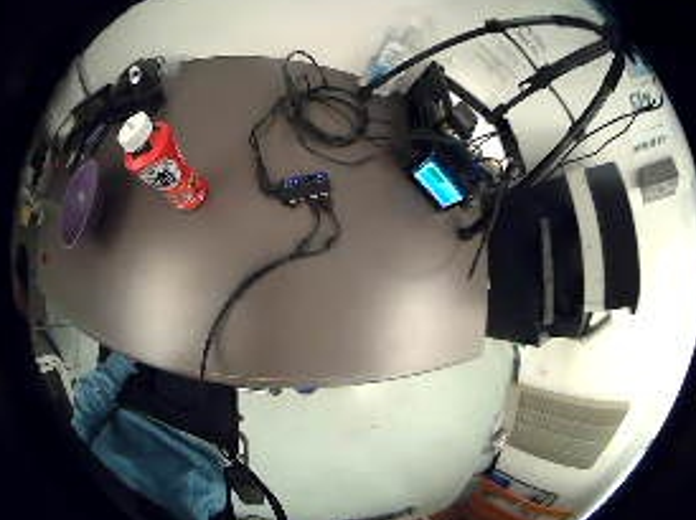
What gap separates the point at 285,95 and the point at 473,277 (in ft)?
2.024

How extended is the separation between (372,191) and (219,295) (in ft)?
1.074

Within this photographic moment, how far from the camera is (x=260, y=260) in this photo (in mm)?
292

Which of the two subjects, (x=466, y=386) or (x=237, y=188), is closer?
(x=237, y=188)

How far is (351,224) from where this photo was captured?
340 mm

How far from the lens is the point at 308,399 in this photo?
1073mm

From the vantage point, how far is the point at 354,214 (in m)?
0.344

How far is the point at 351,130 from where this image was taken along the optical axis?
367mm

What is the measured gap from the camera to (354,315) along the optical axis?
1.053ft

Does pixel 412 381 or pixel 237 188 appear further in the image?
pixel 412 381

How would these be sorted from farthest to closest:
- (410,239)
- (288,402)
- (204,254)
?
(288,402) > (410,239) > (204,254)

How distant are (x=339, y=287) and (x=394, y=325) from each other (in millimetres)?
127

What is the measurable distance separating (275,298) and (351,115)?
1.368 ft

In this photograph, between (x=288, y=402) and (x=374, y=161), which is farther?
(x=288, y=402)

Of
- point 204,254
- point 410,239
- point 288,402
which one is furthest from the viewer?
point 288,402

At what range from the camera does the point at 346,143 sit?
353 mm

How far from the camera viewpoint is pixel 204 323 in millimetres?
254

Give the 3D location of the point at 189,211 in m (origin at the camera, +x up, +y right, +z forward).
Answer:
(0.082, -0.275, 0.267)

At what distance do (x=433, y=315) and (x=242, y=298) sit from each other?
35.3 cm

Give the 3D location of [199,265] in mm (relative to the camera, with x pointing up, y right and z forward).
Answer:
(-9, -240, 263)

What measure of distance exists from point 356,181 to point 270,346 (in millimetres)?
331

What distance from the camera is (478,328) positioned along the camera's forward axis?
0.394 metres

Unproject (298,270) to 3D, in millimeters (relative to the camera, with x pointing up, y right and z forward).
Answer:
(-17, -80, 306)
